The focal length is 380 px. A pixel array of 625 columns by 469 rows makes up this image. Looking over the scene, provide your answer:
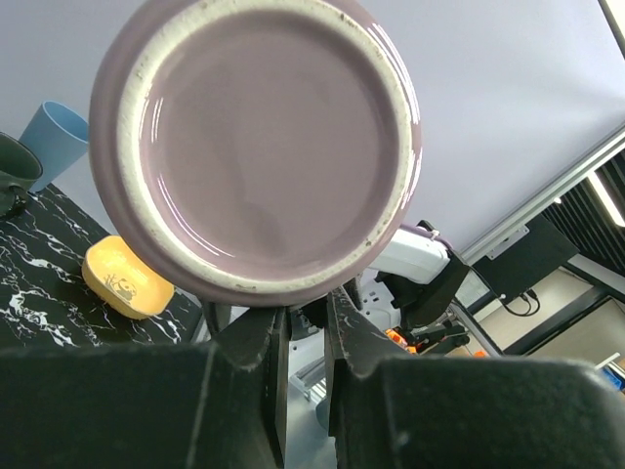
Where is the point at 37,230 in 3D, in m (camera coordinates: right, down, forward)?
(-0.407, -0.012, 0.555)

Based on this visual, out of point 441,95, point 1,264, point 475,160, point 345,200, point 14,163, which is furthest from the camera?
point 475,160

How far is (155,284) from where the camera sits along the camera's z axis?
2.157 ft

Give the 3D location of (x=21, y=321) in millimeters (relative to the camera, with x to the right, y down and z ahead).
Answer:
(-340, 98, 438)

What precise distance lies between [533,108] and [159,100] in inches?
33.29

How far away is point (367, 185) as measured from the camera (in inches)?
3.82

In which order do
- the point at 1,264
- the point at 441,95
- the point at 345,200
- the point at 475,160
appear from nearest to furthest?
the point at 345,200 → the point at 1,264 → the point at 441,95 → the point at 475,160

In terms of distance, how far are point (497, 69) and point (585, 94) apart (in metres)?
0.198

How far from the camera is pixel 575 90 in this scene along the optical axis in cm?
74.1

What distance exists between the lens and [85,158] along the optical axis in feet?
2.309

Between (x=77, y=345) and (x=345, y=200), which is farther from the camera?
(x=77, y=345)

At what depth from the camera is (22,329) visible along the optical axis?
1.419 ft

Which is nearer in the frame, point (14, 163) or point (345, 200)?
point (345, 200)

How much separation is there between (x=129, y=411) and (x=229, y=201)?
2.54 inches

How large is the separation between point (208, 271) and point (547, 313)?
405.1cm

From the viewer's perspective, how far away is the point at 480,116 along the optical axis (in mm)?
743

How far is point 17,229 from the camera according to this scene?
0.525m

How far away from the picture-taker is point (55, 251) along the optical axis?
553 millimetres

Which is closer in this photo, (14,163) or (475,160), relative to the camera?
(14,163)

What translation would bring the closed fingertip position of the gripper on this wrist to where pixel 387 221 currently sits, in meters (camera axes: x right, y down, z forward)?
(0.021, -0.024, -0.050)

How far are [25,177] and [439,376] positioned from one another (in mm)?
614

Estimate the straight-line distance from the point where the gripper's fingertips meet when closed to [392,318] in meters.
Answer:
0.386

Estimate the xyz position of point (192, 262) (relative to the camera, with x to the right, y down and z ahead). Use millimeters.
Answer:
(-28, 6, 89)

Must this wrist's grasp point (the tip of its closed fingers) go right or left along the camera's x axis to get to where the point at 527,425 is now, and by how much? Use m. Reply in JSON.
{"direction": "right", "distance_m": 0.019}

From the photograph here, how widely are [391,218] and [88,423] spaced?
0.267ft

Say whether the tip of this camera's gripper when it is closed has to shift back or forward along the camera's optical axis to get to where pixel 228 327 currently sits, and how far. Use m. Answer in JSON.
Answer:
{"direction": "back", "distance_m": 0.057}

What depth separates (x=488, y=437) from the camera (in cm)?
3.0
